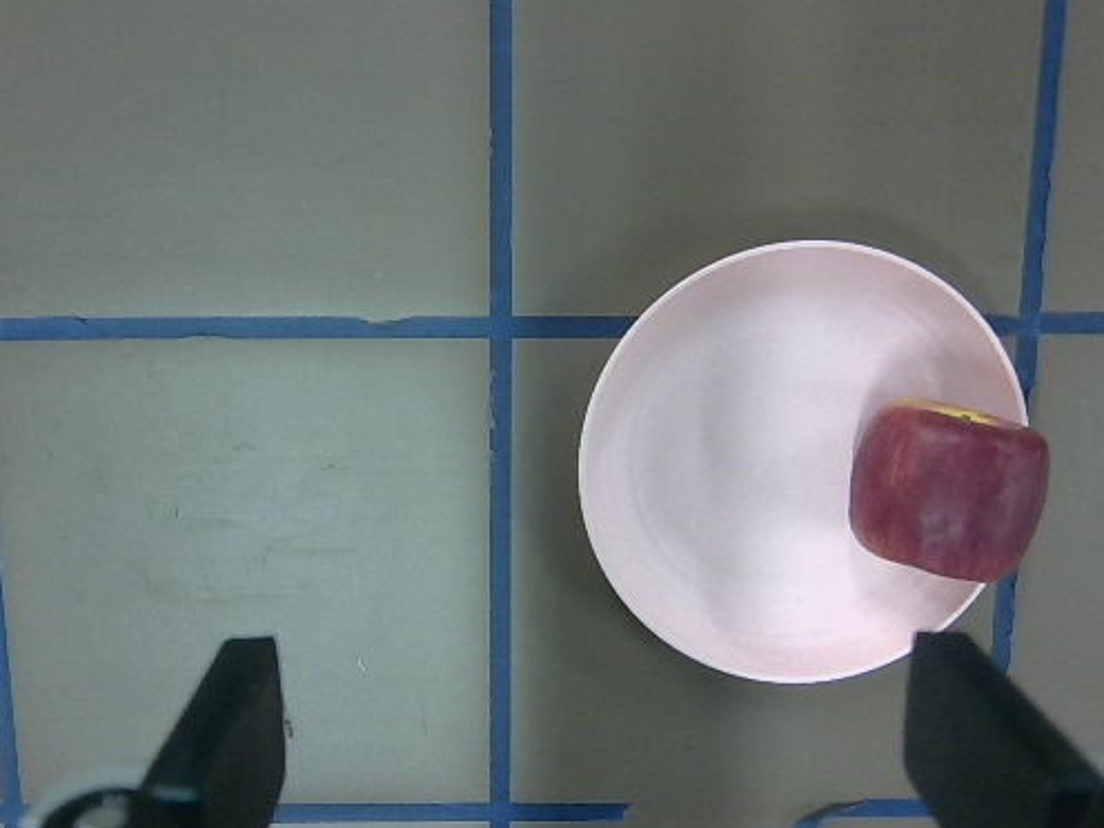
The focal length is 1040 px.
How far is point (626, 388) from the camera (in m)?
0.454
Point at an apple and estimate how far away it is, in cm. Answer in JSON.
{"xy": [947, 479], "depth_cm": 40.6}
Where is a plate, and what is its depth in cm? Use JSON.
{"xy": [733, 401], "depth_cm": 46.8}
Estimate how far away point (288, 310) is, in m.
0.465
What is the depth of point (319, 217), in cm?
45.9
